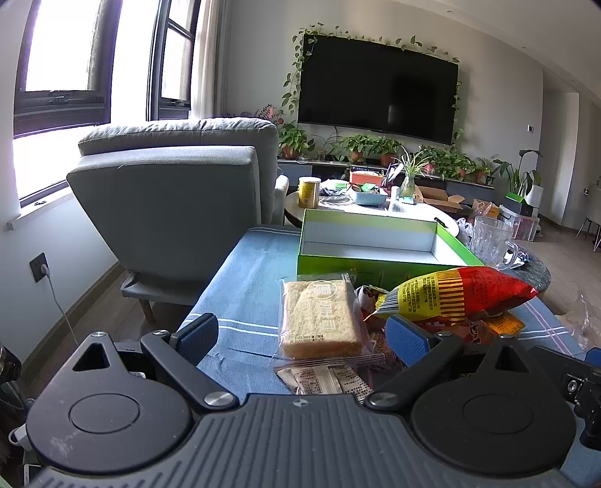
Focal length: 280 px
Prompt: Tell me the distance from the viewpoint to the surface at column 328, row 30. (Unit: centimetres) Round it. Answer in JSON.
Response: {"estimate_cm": 204}

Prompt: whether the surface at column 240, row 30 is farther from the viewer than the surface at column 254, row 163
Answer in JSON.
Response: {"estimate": true}

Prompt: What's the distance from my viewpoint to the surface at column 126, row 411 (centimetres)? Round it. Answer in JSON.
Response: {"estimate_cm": 5}

